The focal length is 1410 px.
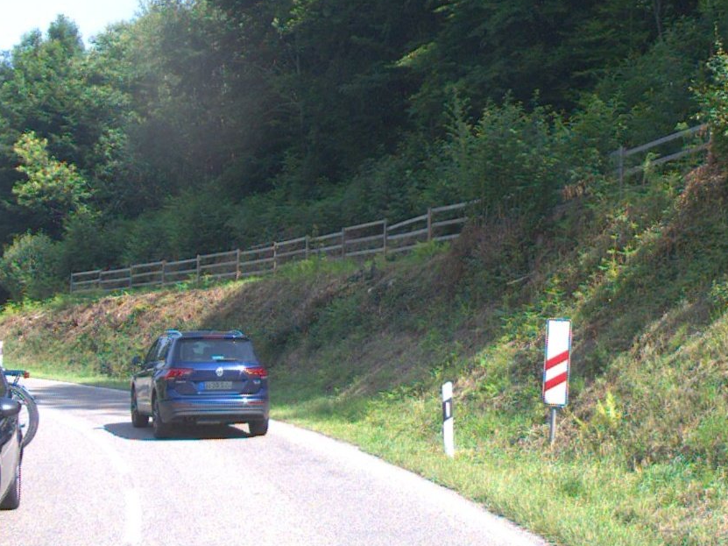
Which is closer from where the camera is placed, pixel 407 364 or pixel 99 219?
pixel 407 364

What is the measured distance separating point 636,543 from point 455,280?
18.8 metres

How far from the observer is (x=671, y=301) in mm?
17918

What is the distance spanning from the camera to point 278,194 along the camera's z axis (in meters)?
54.3

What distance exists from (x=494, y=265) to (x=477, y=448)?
9408mm

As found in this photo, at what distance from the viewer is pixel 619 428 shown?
49.1 ft

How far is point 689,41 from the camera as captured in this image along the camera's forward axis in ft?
109

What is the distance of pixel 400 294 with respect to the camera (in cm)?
3124

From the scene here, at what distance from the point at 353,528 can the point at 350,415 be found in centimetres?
1421

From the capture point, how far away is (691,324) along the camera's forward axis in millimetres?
16125

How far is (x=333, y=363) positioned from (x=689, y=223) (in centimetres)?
1374

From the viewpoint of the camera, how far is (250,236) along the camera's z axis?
55.0m

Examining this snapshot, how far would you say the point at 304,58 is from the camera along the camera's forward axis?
58818 millimetres

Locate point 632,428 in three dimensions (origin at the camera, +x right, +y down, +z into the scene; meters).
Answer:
(2.77, 1.52, 14.46)

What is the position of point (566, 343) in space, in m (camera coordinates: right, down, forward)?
(2.42, 0.81, 16.84)

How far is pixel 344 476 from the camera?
1659 centimetres

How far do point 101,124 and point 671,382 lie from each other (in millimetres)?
59379

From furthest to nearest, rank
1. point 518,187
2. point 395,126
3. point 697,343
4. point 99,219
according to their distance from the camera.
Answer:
1. point 99,219
2. point 395,126
3. point 518,187
4. point 697,343

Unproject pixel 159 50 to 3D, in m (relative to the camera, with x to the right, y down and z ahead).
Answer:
(-8.84, -9.15, 62.12)

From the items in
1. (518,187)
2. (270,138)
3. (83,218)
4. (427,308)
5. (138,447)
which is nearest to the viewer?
(138,447)

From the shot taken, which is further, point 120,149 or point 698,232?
point 120,149

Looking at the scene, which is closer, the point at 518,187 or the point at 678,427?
the point at 678,427

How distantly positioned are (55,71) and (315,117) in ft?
88.7
